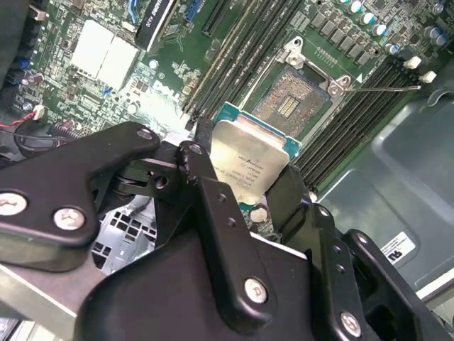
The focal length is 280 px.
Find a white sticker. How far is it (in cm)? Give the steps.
Location: (401, 245)
Edges: (392, 240), (405, 256)
Apparent size = sqrt((405 - 392)^2 + (256 - 240)^2) = 21 px
Physical size ≈ 1.4 cm
Depth = focal length * physical size / apparent size = 280 * 1.4 / 21 = 18.7 cm
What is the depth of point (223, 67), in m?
0.243
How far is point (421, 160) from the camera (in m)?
0.222
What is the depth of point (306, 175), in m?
0.295
